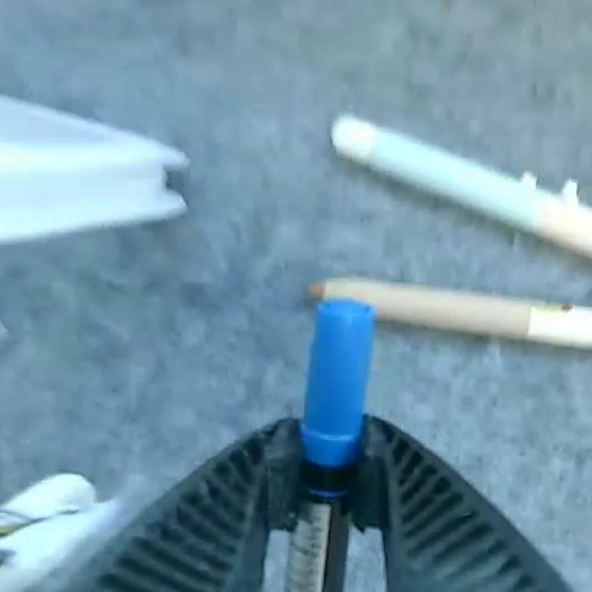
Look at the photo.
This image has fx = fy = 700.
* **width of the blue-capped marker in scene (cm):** 1.0
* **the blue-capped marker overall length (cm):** 2.9
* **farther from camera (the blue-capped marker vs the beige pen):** beige pen
